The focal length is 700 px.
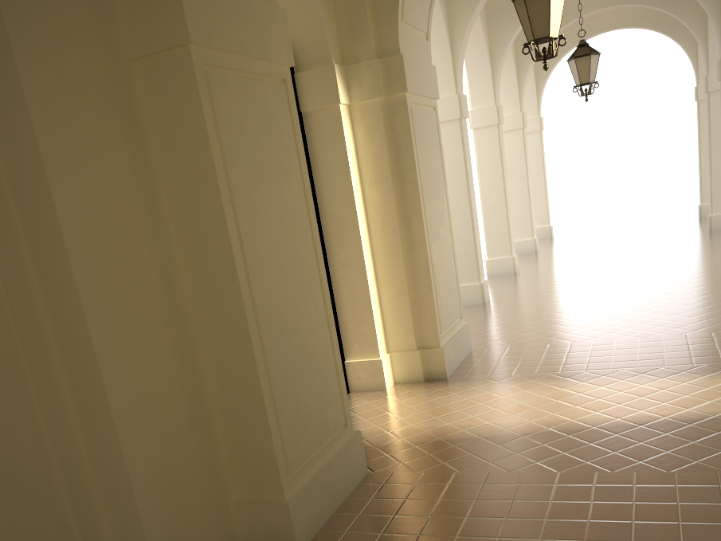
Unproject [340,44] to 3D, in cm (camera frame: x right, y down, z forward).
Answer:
(-24, -265, 892)

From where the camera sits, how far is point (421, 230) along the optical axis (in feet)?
29.5

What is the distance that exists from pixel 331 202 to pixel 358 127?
964 mm

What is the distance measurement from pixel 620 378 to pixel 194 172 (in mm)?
5480

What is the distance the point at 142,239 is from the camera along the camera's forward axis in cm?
466

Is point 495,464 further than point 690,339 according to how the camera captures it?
No

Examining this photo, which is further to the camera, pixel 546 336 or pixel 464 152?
pixel 464 152

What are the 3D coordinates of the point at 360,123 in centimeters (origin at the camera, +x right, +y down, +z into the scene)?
(0, -176, 898)

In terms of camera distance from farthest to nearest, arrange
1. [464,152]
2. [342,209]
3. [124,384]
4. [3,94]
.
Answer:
[464,152], [342,209], [124,384], [3,94]

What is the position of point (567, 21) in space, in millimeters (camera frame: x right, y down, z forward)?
(5556, -6549, 20136)

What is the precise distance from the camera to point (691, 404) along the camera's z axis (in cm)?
678

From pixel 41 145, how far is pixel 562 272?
14.2 meters

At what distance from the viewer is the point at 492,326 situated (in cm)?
1194

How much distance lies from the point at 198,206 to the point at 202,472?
186 cm

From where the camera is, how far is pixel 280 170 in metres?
5.59

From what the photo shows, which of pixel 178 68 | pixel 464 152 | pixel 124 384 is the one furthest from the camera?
pixel 464 152

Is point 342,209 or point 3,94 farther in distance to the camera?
point 342,209

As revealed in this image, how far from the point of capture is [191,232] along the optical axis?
4906mm

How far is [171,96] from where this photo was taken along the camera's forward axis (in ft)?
15.7

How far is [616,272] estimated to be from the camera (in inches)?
607

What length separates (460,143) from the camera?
13891mm

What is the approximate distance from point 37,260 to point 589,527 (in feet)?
13.2

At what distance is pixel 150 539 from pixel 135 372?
107cm
